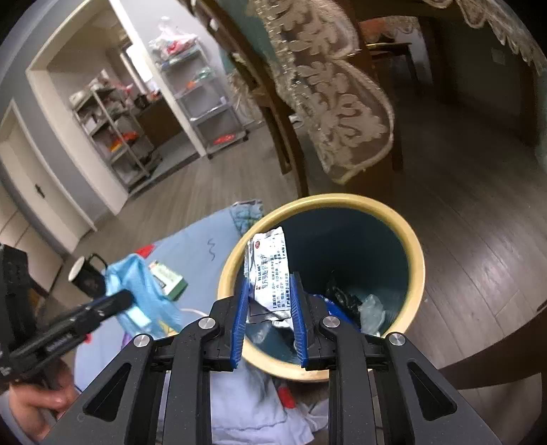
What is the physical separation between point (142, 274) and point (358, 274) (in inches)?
14.50

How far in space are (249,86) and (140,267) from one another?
794 mm

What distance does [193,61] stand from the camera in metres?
1.185

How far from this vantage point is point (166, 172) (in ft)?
6.254

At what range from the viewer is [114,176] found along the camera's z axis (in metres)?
1.951

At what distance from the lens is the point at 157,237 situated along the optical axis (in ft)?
3.478

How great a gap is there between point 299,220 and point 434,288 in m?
0.361

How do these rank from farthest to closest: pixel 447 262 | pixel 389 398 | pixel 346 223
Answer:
pixel 447 262 → pixel 346 223 → pixel 389 398

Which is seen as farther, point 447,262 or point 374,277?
point 447,262

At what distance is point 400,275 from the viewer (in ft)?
0.830

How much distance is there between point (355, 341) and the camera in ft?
0.209

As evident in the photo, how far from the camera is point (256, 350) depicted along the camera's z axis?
0.661 ft

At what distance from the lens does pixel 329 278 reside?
42.7 cm

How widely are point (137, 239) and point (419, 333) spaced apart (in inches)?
56.55

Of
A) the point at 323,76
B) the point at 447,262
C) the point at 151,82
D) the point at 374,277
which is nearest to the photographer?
the point at 323,76

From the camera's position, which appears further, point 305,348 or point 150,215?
point 150,215

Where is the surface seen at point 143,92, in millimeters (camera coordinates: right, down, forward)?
(-2336, -2373, 2893)

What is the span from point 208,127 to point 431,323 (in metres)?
1.763

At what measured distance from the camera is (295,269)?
0.394m

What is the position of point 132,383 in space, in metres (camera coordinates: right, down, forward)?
(-0.042, 0.048, 0.041)

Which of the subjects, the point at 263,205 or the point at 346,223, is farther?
the point at 263,205

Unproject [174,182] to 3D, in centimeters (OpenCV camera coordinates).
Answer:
(-77.6, -32.1, 158.0)

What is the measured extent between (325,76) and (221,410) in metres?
0.400
